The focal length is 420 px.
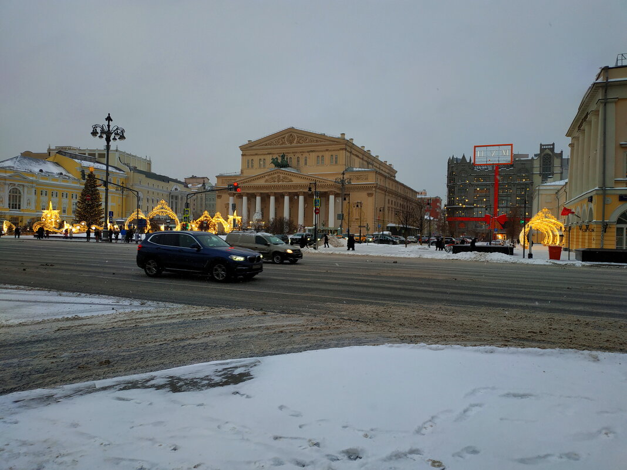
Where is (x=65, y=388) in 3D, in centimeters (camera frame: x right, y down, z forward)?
(-249, 154, 424)

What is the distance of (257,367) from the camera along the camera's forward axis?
15.8 ft

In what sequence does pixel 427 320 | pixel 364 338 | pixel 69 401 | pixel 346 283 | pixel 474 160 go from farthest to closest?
1. pixel 474 160
2. pixel 346 283
3. pixel 427 320
4. pixel 364 338
5. pixel 69 401

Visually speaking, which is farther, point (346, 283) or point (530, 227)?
point (530, 227)

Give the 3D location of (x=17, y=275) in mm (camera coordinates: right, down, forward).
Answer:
(-10175, 1394, 14547)

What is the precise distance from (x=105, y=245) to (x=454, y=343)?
3986 centimetres

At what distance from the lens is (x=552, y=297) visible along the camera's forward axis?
11.5 meters

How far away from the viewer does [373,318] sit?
8180mm

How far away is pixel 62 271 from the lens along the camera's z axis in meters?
16.0

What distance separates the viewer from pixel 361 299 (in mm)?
10547

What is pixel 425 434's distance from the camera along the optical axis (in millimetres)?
3201

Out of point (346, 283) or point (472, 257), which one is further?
point (472, 257)

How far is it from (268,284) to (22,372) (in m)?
8.72

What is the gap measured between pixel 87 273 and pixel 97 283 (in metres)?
3.27

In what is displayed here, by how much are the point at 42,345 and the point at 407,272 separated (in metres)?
15.0

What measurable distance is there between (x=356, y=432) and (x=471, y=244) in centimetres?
3403

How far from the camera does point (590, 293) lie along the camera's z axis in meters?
12.6

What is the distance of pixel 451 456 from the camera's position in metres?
2.93

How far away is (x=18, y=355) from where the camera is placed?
565 cm

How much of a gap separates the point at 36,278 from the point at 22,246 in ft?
80.0

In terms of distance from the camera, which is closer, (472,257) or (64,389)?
(64,389)

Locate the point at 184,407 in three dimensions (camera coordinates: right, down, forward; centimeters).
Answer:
(-111, 149, 365)

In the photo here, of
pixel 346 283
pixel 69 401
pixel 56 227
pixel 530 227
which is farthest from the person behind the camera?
pixel 56 227
